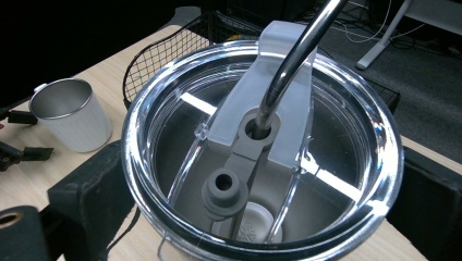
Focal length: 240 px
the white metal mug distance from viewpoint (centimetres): 40
